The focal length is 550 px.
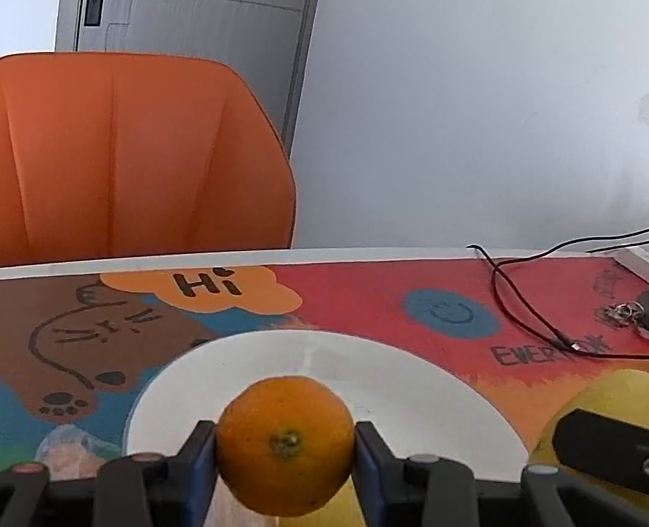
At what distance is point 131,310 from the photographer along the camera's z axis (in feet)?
1.285

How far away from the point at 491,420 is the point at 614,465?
0.536 ft

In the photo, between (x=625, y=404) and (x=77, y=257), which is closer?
(x=625, y=404)

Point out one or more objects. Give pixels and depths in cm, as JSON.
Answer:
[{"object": "white bowl", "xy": [405, 380], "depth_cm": 32.4}, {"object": "plastic-wrapped fruit", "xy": [68, 450], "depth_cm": 21.8}, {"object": "orange chair", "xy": [111, 168], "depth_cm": 68.2}]

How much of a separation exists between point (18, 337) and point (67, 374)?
56 millimetres

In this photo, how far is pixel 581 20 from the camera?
929mm

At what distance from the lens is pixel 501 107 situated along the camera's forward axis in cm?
114.5

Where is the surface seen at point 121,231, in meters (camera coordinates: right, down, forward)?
(-0.273, -0.046, 0.703)

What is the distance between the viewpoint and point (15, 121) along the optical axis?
581 millimetres

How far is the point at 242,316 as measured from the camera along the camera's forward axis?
16.47 inches

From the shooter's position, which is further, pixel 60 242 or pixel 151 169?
pixel 151 169

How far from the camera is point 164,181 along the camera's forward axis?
2.316 ft

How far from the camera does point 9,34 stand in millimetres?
1395

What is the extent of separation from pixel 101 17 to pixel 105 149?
3.767 ft

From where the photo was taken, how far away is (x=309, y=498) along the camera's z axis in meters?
0.121

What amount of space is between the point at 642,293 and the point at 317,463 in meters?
0.731

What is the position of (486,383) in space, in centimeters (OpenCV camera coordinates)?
(12.5, 9.0, 39.7)

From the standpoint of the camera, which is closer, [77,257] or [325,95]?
[77,257]
